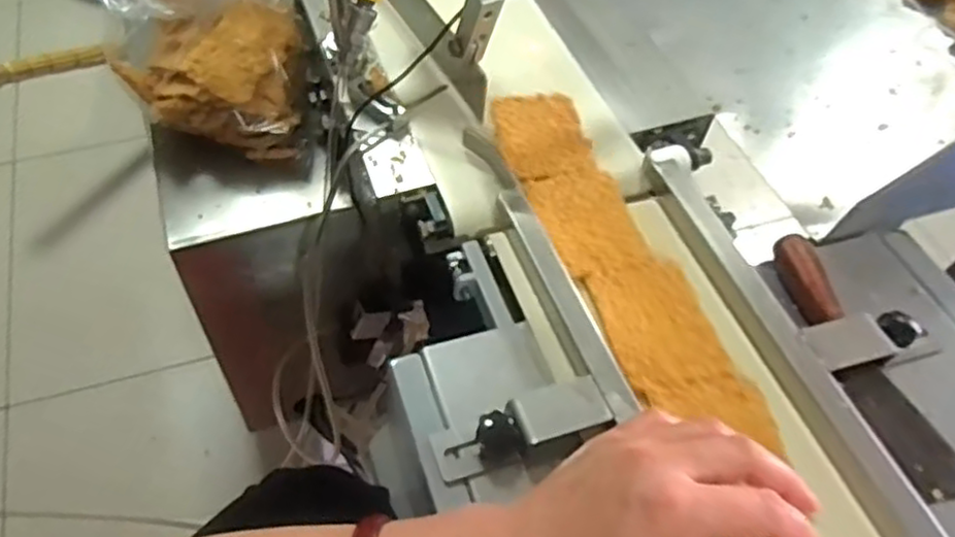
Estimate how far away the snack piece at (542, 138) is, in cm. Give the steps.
Endpoints: (496, 147), (581, 123)
True size ≈ 7.0 cm
Size in the image = √((581 - 496)² + (147 - 123)²) = 88 px
Focal length ≈ 720 px
Distance from the camera = focal length · true size / size in the image = 720 · 7.0 / 88 = 57.3 cm
